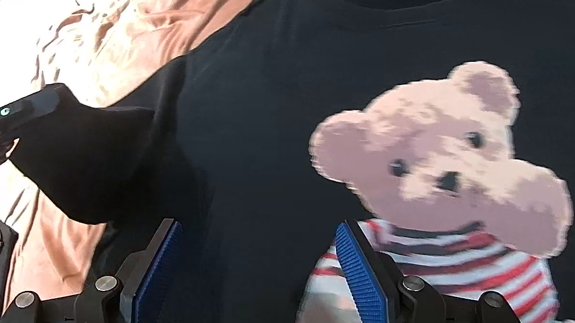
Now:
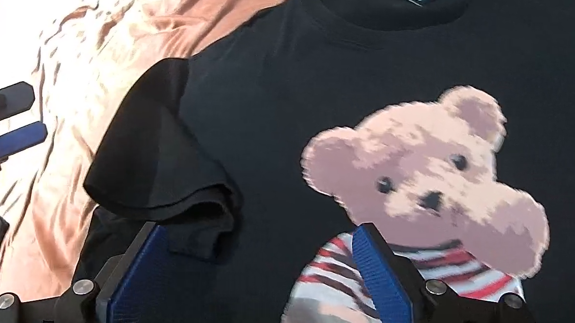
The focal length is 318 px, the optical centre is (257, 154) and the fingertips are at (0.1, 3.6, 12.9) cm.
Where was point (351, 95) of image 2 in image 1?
[358, 77]
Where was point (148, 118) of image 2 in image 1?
[149, 117]
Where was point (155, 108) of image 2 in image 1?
[156, 106]
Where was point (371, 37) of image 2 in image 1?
[373, 17]
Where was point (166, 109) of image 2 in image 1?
[167, 106]
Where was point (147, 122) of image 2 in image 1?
[148, 121]
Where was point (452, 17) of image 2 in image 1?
out of view
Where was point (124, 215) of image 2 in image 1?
[131, 218]
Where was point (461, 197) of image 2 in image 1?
[479, 176]
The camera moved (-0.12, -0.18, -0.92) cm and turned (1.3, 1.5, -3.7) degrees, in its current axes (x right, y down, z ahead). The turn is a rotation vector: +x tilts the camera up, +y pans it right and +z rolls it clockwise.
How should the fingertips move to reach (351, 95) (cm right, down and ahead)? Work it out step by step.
In image 1: (358, 77)
Lens distortion: small
With the camera's turn undone = (358, 77) rotated by (-1.3, -1.5, 3.7) degrees = (353, 91)
Parallax in y = 91 - 95 = -4 px, too small to triangulate
Depth ~ 22.8 cm
Right of the camera ~ 7.1 cm
Down from the camera ~ -4.4 cm
From the fingertips = (right, down, depth) - fingertips = (7.1, -4.4, 22.8) - (0.1, 3.6, 12.9) = (7.0, -8.0, 9.9) cm
Between the fingers? no
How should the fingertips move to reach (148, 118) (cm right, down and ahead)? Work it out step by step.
In image 1: (149, 117)
Lens distortion: small
With the camera's turn undone = (149, 117) rotated by (-1.3, -1.5, 3.7) degrees = (142, 117)
Parallax in x = 142 - 148 = -6 px, too small to triangulate
Depth ~ 29.9 cm
Right of the camera ~ -10.7 cm
Down from the camera ~ -3.5 cm
From the fingertips = (right, down, depth) - fingertips = (-10.7, -3.5, 29.9) - (0.1, 3.6, 12.9) = (-10.8, -7.1, 17.0) cm
Between the fingers? no
